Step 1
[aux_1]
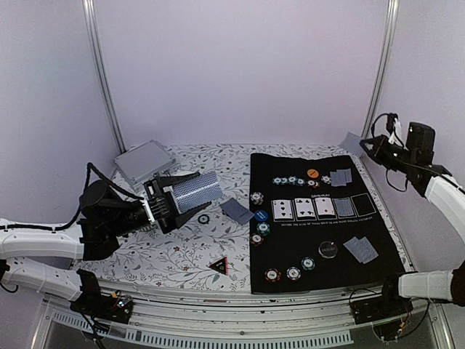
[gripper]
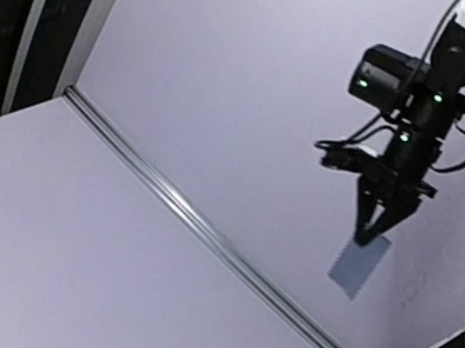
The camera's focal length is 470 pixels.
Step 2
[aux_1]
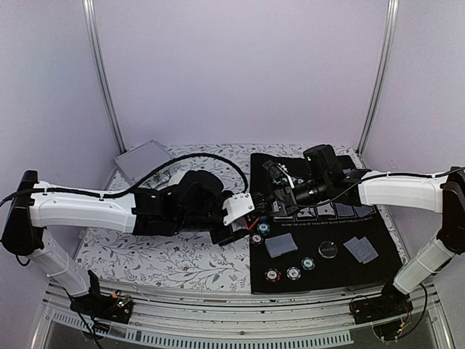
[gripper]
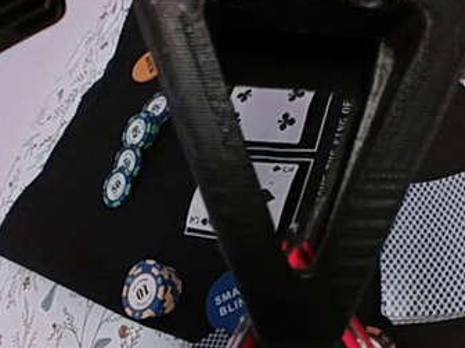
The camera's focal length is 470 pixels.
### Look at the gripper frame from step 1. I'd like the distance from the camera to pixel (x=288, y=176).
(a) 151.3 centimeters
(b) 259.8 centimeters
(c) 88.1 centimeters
(c)

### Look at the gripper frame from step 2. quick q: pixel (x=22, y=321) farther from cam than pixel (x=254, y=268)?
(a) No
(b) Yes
(b)

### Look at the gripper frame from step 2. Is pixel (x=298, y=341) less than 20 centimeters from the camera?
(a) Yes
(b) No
(a)

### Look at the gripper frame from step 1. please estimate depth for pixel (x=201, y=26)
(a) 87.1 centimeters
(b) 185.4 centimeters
(a)

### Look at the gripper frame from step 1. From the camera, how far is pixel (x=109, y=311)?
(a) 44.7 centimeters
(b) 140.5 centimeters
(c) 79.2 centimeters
(c)

